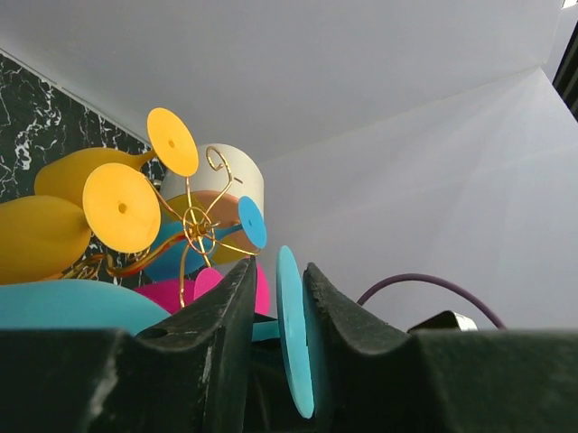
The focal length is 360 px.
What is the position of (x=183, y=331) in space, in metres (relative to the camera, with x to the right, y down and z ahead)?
(-0.020, 0.023, 0.072)

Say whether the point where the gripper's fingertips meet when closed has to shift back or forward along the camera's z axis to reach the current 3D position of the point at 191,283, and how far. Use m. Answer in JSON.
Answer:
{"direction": "forward", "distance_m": 0.174}

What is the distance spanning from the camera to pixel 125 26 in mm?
629

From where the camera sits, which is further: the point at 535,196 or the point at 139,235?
the point at 535,196

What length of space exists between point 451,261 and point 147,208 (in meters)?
0.696

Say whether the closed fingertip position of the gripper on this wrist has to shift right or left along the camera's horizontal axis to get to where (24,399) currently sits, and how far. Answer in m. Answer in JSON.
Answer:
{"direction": "left", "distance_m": 0.020}

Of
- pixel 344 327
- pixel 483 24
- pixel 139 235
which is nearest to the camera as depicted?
pixel 344 327

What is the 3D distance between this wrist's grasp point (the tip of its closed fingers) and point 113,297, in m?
0.085

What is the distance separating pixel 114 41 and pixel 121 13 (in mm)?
61

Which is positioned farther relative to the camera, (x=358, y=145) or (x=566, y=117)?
(x=358, y=145)

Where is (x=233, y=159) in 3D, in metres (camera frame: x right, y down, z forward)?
(-0.107, -0.130, 0.775)

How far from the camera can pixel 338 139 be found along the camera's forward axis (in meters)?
1.025

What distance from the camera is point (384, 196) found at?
90.5 centimetres

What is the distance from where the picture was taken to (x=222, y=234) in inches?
19.36

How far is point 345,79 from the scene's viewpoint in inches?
32.92

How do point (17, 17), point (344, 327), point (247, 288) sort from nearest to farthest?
point (344, 327) → point (247, 288) → point (17, 17)

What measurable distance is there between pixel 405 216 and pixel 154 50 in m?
0.662

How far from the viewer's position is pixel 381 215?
0.892 metres

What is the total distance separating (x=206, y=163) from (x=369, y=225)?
1.416ft

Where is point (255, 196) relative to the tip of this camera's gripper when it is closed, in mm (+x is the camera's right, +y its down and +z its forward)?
(-57, -68, 623)

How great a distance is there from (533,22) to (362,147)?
0.449 metres

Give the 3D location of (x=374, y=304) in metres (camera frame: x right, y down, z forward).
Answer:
(0.217, 0.202, 0.833)

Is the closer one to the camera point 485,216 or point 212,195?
point 212,195

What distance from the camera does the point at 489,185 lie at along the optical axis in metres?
0.800

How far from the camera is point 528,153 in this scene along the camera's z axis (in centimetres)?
78.4

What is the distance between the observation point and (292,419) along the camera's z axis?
7.59 inches

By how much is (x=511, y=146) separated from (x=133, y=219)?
2.777ft
